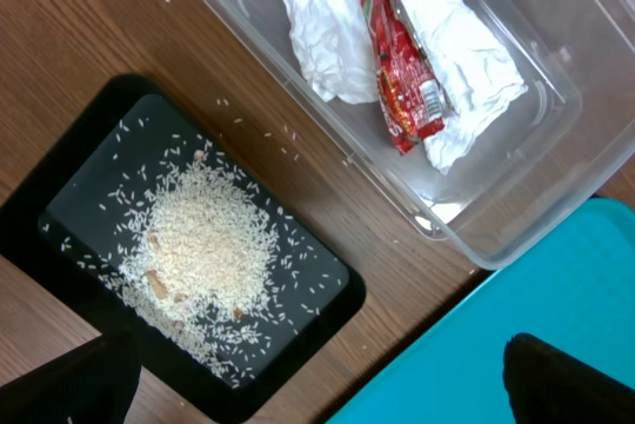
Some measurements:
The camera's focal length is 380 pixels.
1. What is the depth gap between the gripper fingertips and the teal tray near (596, 293), along the approach direction only, in inches?
around 9.4in
2. What side-to-side motion aligns the claw with the teal tray near (596, 293), in inches?
right: 10.9in
3. how much up/down does the arm need to go, in the end effector's frame, to face the red wrapper straight on
Report lengths in inches.
up: 1.2in
4. Could you tell me how far to the left or right the black tray near (128, 123) is from the fingers, in inches?
left: 6.7in
